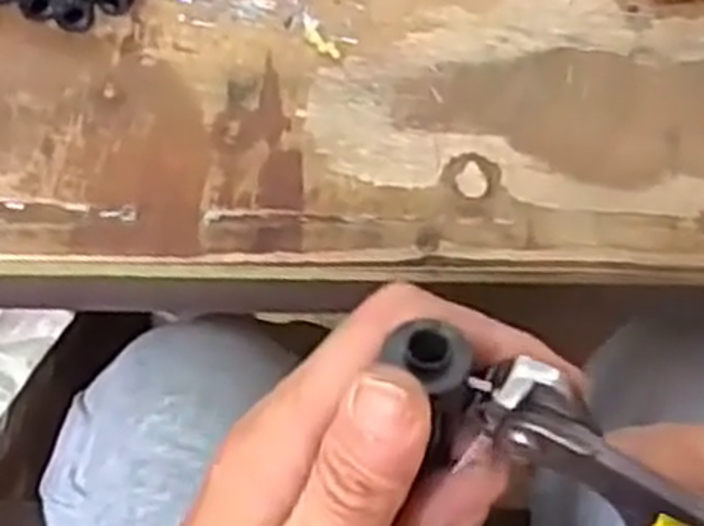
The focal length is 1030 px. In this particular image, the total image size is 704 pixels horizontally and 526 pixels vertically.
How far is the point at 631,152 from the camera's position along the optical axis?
44.7cm

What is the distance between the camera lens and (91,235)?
1.466 ft

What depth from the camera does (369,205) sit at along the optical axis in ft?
1.458

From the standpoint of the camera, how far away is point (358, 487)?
0.715 feet

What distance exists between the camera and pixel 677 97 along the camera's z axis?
457 mm

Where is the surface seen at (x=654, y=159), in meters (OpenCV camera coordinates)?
(0.133, -0.046, 0.444)

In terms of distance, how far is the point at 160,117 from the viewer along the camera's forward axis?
469mm

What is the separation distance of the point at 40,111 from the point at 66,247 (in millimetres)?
70

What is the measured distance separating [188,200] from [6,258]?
0.254 ft

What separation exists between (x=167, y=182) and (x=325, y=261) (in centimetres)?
7.8

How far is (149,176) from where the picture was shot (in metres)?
0.457

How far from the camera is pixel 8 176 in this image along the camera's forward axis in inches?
18.17

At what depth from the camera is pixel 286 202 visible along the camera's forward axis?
1.467 feet

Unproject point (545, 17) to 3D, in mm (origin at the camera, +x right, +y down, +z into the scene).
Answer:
(92, -117, 483)

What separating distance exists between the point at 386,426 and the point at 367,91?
284mm

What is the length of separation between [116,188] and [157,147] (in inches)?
1.00

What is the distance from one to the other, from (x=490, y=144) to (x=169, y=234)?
14.4 centimetres

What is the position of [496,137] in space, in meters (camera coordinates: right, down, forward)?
(0.065, -0.056, 0.457)
